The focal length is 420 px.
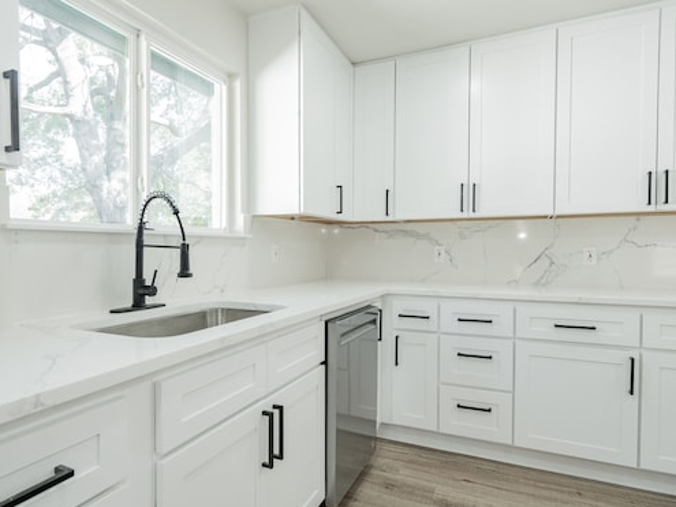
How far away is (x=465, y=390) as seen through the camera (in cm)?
242

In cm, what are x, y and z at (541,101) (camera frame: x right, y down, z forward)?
(117, -88, 257)

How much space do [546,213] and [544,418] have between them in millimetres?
1136

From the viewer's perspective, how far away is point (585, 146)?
8.18 feet

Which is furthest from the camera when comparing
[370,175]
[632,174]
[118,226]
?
[370,175]

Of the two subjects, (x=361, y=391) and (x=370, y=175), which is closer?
(x=361, y=391)

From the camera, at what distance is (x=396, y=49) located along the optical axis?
2782 mm

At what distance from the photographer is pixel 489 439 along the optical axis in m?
2.38

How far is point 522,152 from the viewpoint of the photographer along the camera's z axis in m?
2.60

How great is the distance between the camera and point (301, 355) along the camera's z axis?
1.58 metres

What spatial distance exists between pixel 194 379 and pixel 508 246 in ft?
7.93

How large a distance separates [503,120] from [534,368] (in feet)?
4.73

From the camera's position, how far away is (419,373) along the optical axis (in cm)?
251

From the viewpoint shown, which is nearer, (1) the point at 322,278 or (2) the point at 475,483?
(2) the point at 475,483

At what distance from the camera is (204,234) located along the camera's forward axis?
199cm

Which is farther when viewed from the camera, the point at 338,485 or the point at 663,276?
the point at 663,276

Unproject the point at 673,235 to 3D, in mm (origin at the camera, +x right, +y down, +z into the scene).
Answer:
(1928, -100, 2595)

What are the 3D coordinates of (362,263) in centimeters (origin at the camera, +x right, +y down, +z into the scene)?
(18, 8, 329)

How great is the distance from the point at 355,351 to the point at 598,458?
1.35 metres

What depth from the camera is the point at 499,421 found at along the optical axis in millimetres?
2359

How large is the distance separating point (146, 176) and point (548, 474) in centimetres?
247

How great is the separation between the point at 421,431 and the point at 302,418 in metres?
1.25

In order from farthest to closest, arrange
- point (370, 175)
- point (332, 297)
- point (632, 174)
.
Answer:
point (370, 175) > point (632, 174) > point (332, 297)
